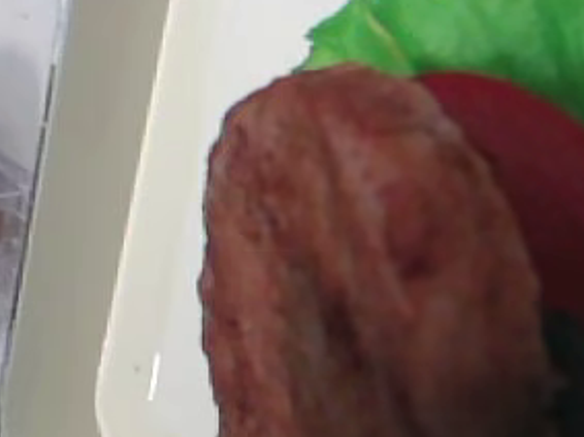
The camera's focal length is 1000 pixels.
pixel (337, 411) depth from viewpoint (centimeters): 11.2
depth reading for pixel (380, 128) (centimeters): 11.3
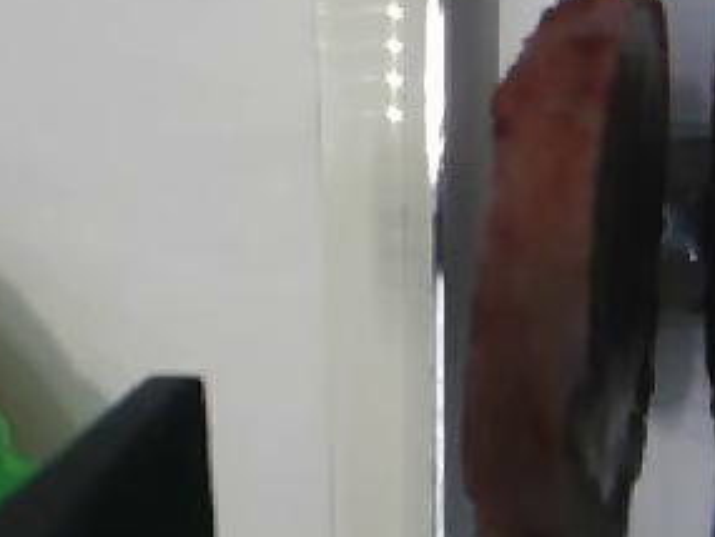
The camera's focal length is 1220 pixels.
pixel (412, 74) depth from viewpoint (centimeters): 22.7
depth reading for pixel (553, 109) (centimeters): 14.0
